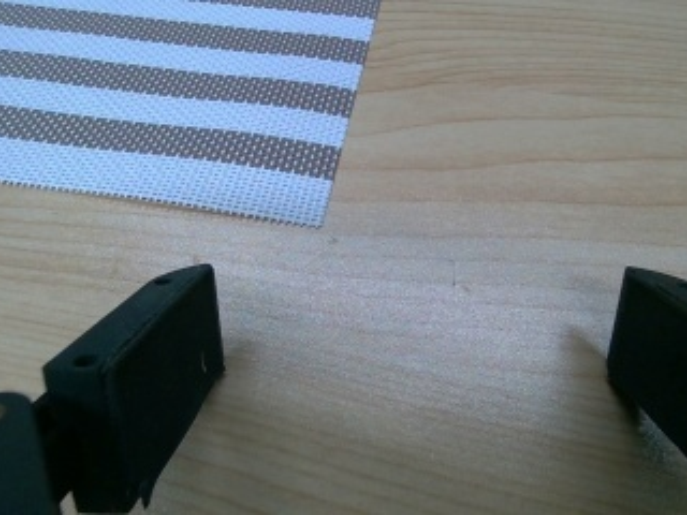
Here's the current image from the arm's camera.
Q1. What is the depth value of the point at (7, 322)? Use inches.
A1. 4.4 inches.

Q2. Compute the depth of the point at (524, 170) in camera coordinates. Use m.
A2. 0.124 metres.

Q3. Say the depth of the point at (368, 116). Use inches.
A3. 5.3 inches.

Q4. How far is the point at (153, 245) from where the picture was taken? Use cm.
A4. 11.9 centimetres.

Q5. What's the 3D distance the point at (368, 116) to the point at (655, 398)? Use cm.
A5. 9.9 centimetres.

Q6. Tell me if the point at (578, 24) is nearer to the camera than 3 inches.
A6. No.

